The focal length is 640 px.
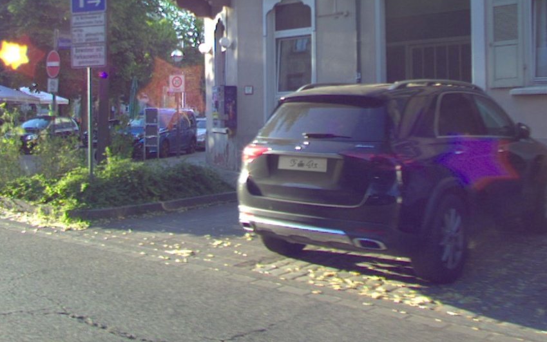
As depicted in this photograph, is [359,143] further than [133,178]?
No

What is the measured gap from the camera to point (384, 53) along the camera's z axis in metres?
13.2

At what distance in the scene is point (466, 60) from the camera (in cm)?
1225

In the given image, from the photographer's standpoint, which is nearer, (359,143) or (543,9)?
(359,143)

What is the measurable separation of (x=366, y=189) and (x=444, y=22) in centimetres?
811

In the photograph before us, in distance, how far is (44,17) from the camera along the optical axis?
31.5m

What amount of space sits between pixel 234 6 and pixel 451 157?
35.1ft

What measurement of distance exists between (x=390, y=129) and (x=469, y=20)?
305 inches

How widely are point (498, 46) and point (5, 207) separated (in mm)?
8847

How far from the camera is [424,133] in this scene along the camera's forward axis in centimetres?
569

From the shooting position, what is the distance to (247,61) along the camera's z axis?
1525 centimetres

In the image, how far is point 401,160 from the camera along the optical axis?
5.29m

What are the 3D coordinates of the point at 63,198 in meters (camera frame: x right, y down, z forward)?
(-3.07, 0.38, 9.33)

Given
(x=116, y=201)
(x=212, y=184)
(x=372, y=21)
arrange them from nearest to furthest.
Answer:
(x=116, y=201) < (x=212, y=184) < (x=372, y=21)

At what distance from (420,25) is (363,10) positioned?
1.19 m

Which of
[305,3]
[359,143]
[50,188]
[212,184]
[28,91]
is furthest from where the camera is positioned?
[28,91]

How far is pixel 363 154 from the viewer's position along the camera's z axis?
5.32 metres

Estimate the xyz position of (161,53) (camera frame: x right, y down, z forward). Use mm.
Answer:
(-6106, -6231, 34373)

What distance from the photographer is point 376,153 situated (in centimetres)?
534

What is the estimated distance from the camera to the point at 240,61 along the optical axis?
15392mm

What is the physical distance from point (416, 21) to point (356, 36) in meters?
1.27

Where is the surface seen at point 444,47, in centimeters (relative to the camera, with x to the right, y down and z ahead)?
(332, -235, 1252)

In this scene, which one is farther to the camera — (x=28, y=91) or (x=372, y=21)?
(x=28, y=91)
